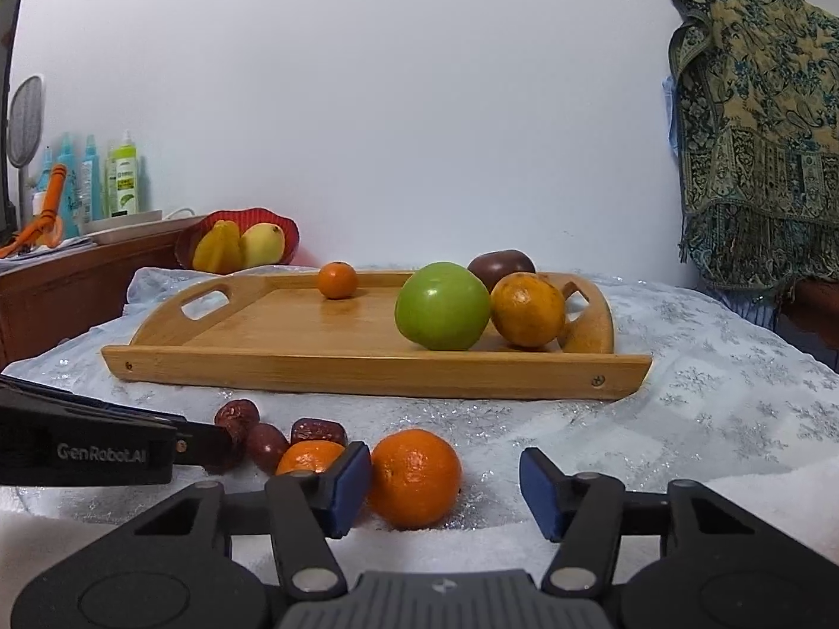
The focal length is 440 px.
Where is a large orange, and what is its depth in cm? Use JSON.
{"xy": [416, 470], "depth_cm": 16.0}
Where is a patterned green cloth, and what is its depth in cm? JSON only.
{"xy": [782, 106], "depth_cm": 55.0}
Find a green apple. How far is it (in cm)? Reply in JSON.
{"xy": [443, 307], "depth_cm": 26.1}
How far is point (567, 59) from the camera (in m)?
0.662
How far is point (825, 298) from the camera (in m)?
0.485
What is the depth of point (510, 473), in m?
0.195
